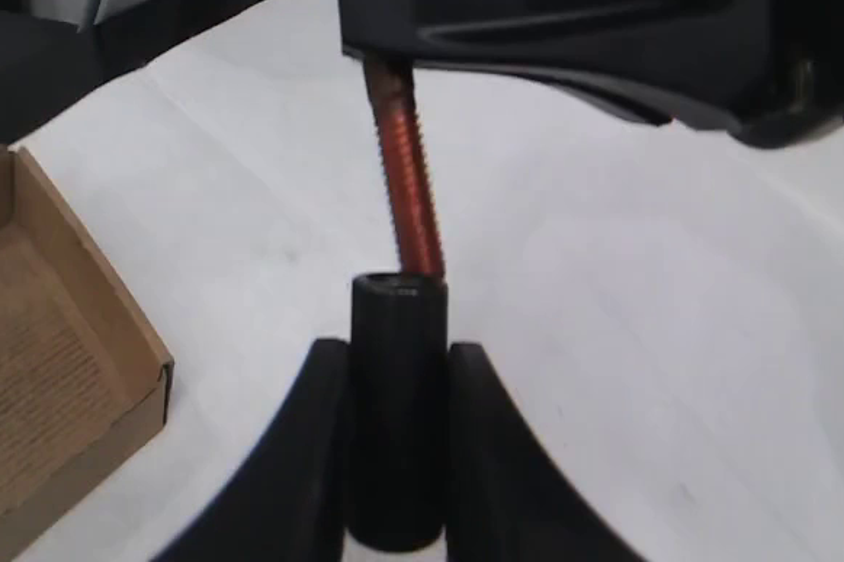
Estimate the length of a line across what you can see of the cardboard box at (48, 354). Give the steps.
True span ≈ 13.7 cm
Opposite edges: (48, 177), (48, 526)
Apparent span = 526 − 177 = 349 px
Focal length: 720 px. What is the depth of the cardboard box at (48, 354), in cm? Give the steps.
Distance = focal length × true span / apparent span = 720 × 13.7 / 349 = 28.3 cm
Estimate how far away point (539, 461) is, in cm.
8.6
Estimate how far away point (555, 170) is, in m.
0.439
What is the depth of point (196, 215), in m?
0.373
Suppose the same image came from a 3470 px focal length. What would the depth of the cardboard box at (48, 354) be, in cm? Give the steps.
Distance = focal length × true span / apparent span = 3470 × 13.7 / 349 = 136.2 cm
